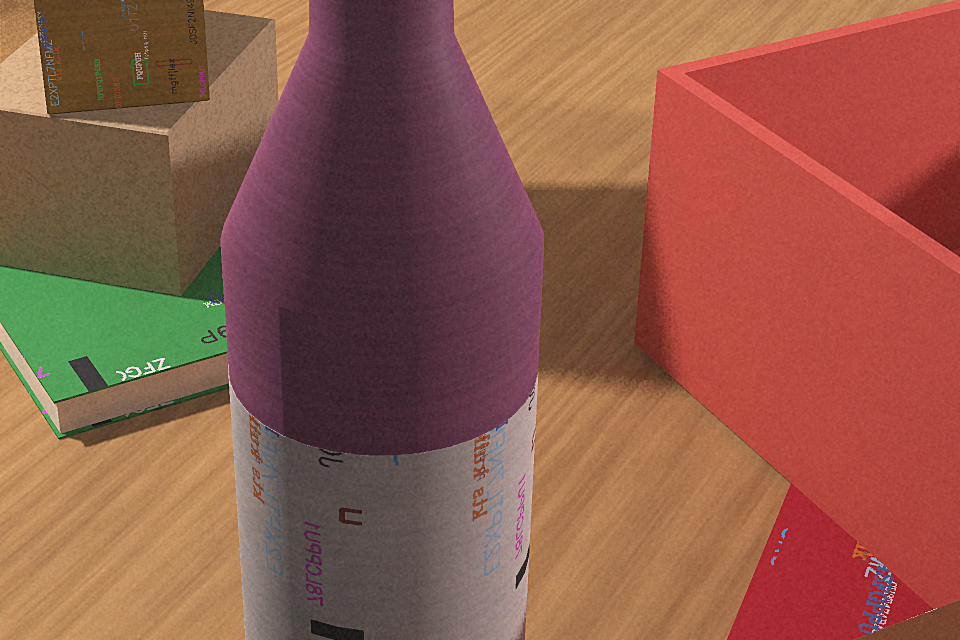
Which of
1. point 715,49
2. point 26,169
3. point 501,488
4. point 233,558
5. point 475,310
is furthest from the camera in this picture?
point 715,49

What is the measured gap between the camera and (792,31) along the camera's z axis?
986 millimetres

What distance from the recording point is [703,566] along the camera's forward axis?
608 mm

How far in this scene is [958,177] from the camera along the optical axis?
0.758 metres

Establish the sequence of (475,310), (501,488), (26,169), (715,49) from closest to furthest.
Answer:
(475,310) < (501,488) < (26,169) < (715,49)

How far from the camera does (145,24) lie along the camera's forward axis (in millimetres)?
671

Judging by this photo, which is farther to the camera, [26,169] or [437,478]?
[26,169]

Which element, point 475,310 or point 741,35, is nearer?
point 475,310

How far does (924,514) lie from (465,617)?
0.661ft

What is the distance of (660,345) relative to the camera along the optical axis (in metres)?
0.701

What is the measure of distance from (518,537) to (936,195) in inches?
14.66

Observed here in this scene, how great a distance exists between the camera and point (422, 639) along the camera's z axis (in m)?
0.442

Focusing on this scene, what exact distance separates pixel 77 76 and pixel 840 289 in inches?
11.61

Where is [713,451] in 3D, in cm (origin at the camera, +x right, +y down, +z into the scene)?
(8.6, 4.9, 66.3)

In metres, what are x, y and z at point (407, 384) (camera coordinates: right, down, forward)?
(-0.016, 0.014, 0.400)

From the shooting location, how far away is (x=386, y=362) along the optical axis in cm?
39.6

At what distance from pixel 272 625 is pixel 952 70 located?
40.4 cm

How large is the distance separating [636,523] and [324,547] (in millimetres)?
220

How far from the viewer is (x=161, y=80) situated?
26.96 inches

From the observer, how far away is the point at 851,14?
3.306ft

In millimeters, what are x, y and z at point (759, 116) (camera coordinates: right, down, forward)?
(106, -77, 681)

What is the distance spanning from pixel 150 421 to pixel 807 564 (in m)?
0.247
